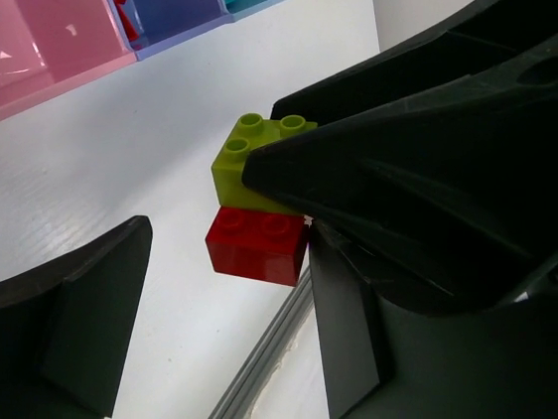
Sliding a ruler held flat across the picture from its bottom edge upward, which of the red lego at [252, 244] or the yellow-green brick at [254, 131] does the ruler reach first?
Answer: the red lego
If the image is covered over from the top downward, is the red lego at [252, 244] hidden before the yellow-green brick at [254, 131]?
Answer: no
